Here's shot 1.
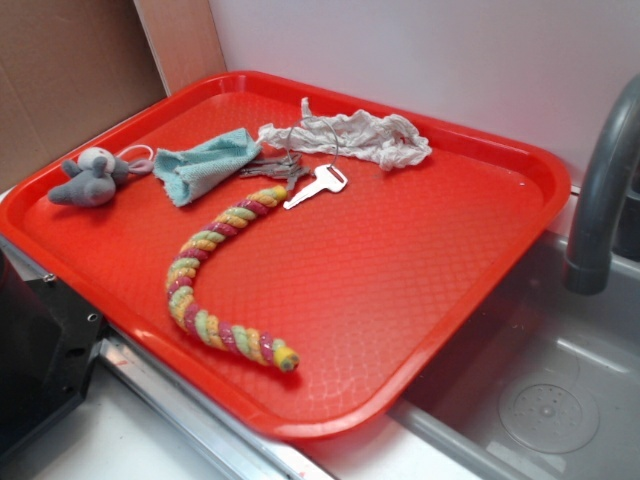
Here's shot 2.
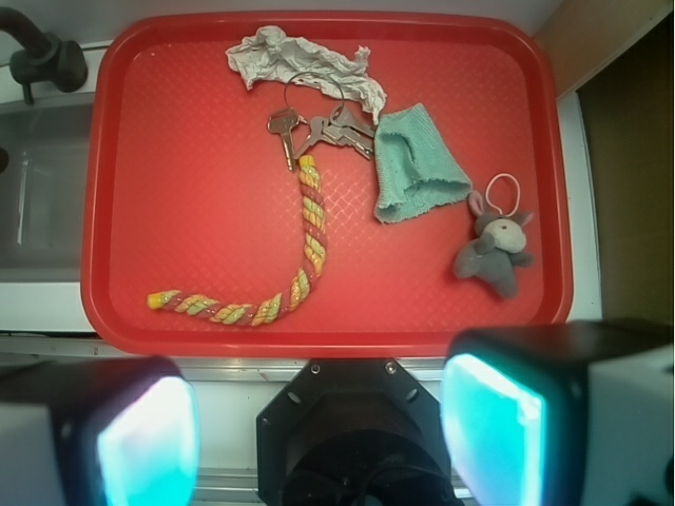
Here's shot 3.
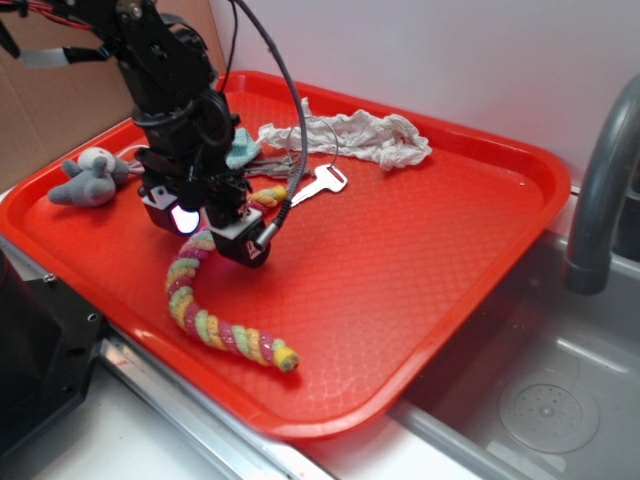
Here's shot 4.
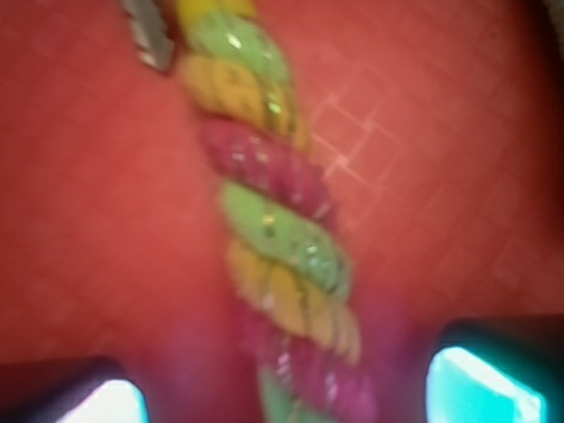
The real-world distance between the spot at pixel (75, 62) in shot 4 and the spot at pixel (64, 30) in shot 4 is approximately 0.7 centimeters.
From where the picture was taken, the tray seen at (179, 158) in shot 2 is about 29.2 centimeters away.
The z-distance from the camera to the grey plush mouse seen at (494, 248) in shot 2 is 25.4 centimeters.
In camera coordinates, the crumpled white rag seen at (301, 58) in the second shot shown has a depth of 28.6 centimeters.
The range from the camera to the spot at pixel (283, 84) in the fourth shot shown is 6.3 centimeters.
